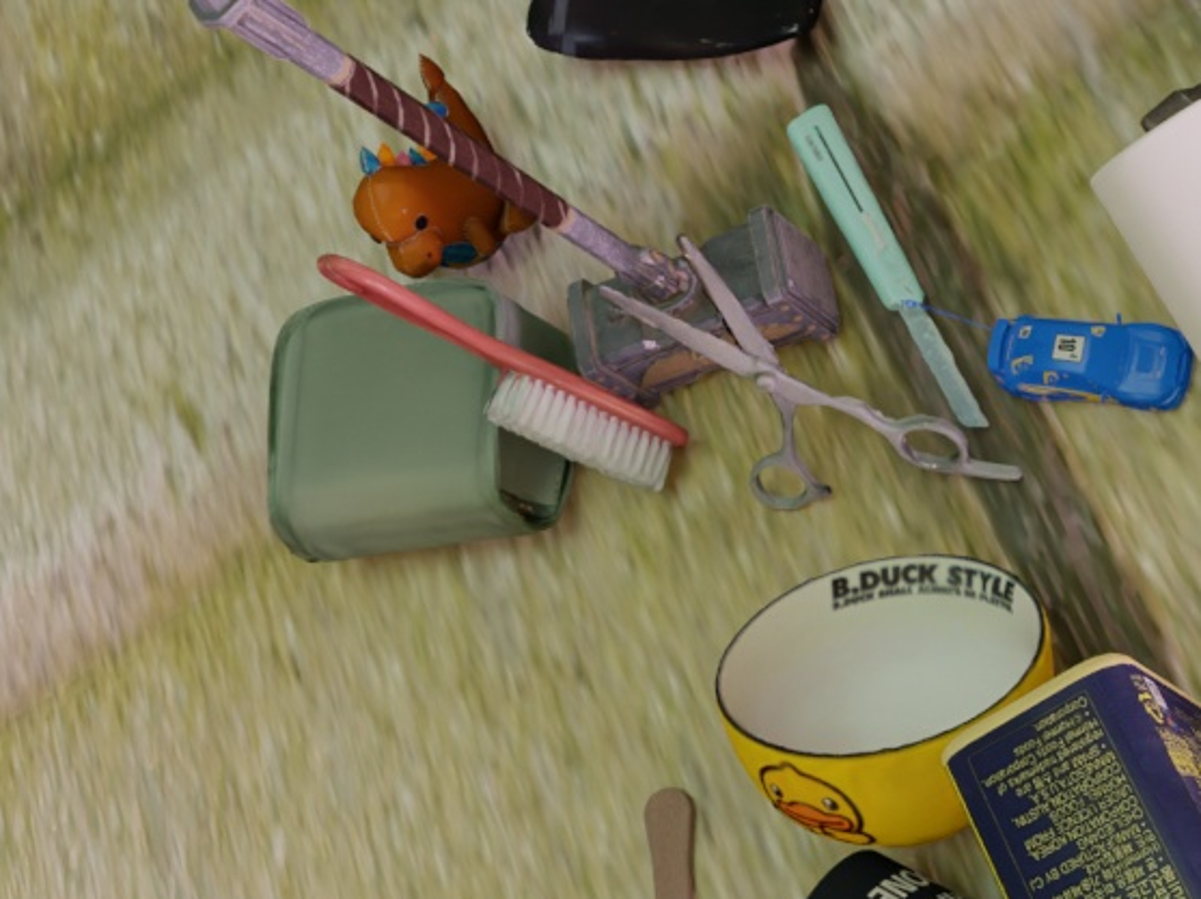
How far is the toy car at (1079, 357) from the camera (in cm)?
72.4
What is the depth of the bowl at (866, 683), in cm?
69.5
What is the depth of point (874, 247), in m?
0.785
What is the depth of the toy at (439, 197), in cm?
86.2
